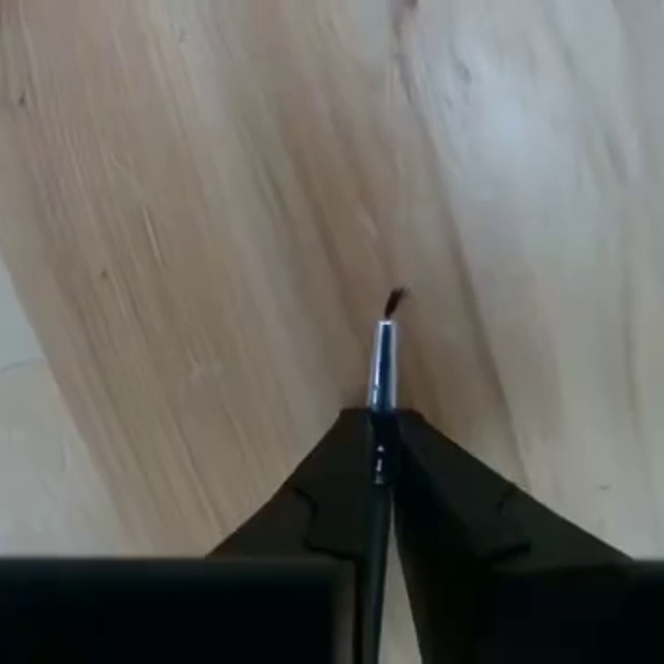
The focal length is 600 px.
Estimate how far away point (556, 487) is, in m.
0.097
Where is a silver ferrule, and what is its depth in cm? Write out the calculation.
Position in the image: (384, 362)
Opposite edges: (381, 321), (381, 410)
Span in the image = 410 - 321 = 89 px
Real span ≈ 1.4 cm
Depth = focal length × real span / span in the image = 600 × 1.4 / 89 = 9.4 cm
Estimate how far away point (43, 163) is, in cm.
8.4
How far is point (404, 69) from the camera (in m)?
0.079
